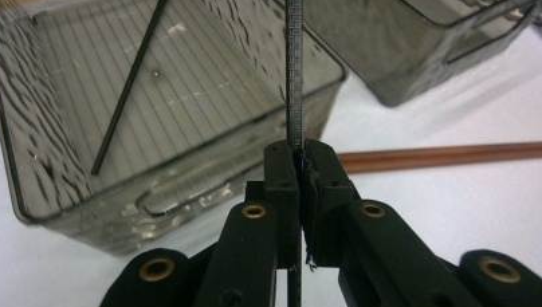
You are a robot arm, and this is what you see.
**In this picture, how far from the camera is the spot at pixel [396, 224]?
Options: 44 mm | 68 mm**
68 mm

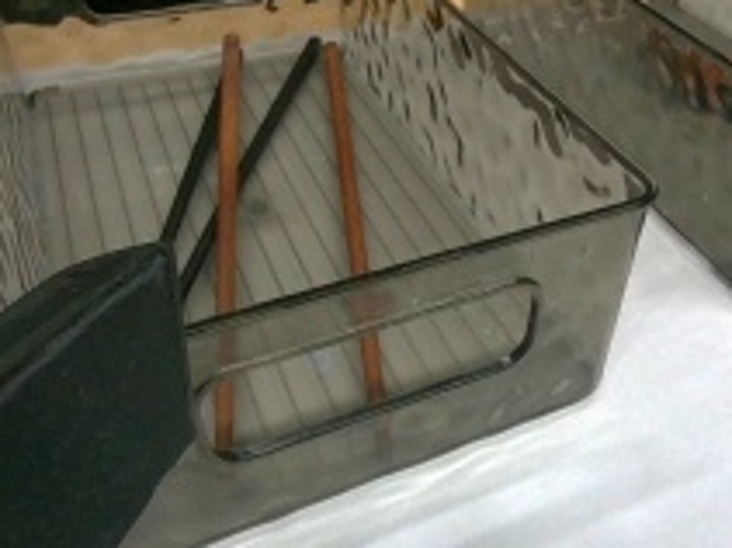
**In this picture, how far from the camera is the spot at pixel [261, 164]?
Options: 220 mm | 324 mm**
324 mm

